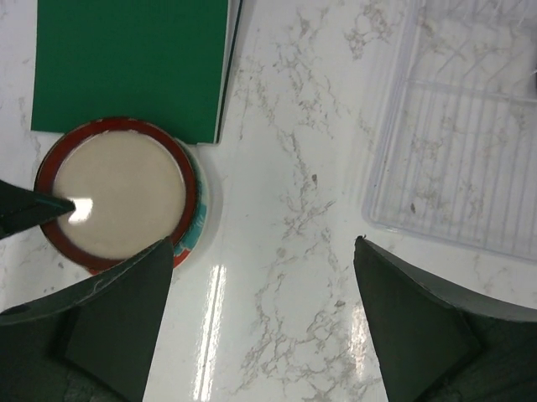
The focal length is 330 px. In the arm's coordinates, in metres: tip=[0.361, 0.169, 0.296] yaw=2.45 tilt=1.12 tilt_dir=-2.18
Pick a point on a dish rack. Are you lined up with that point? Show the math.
Dish rack: at (470, 167)
Spot straight below the gripper: (302, 270)
Gap right in the picture ≈ 0.216 m
Gap up in the picture ≈ 0.123 m
Picture right, in the arm's axes = (cos(yaw), sin(yaw)) = (cos(2.45), sin(2.45)) = (-0.770, 0.638)
Picture up, in the arm's axes = (-sin(yaw), cos(yaw)) = (-0.638, -0.770)
Move = gap right × picture right + gap up × picture up = 0.216 × (-0.770, 0.638) + 0.123 × (-0.638, -0.770) = (-0.245, 0.043) m
New position = tip + move = (0.361, 0.169) + (-0.245, 0.043) = (0.116, 0.212) m
Distance to move = √((-0.245)² + 0.043²) = 0.249 m
Lined up (within 0.02 m)? 0.249 ≥ 0.02, so no
